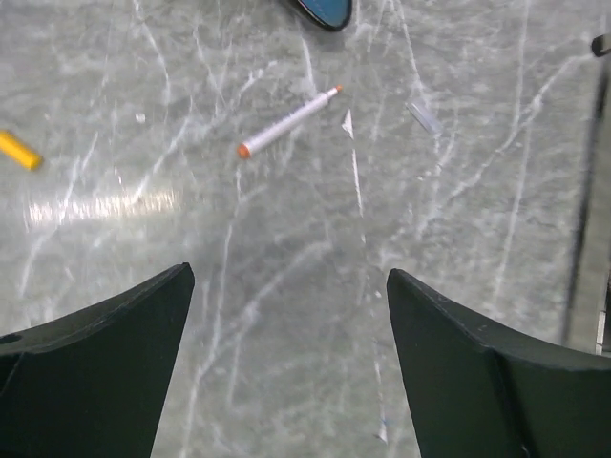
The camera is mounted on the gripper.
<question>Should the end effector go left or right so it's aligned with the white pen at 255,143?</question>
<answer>Left.</answer>
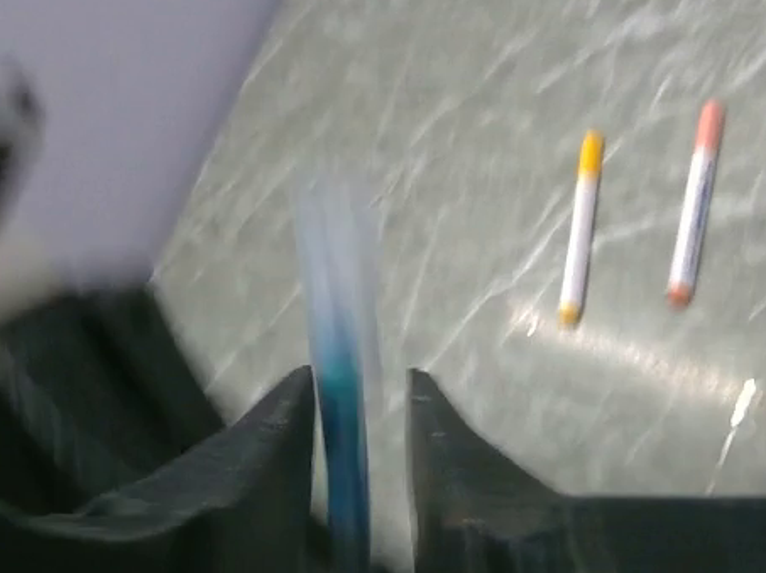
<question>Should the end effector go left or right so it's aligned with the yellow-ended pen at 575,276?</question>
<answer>Right.</answer>
